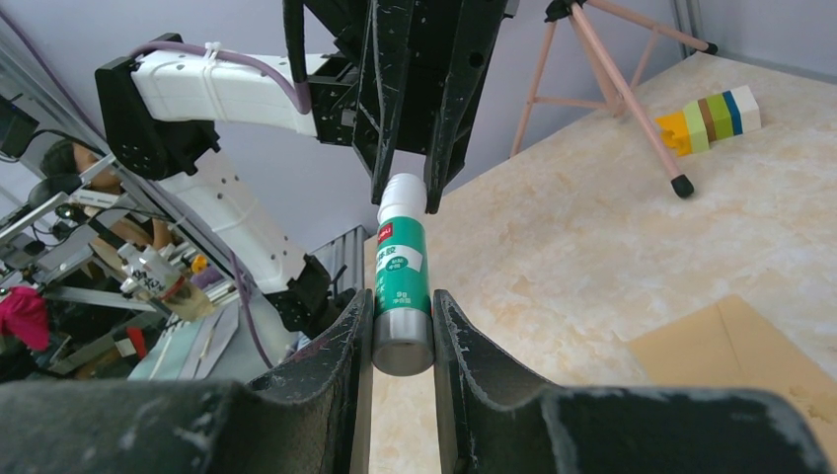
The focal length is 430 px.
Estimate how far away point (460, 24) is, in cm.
21.0
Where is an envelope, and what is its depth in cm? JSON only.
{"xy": [722, 348], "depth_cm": 37.6}
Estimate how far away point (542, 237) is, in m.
0.60
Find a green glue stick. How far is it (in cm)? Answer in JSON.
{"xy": [399, 341], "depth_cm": 9.9}
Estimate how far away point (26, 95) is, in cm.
67.7
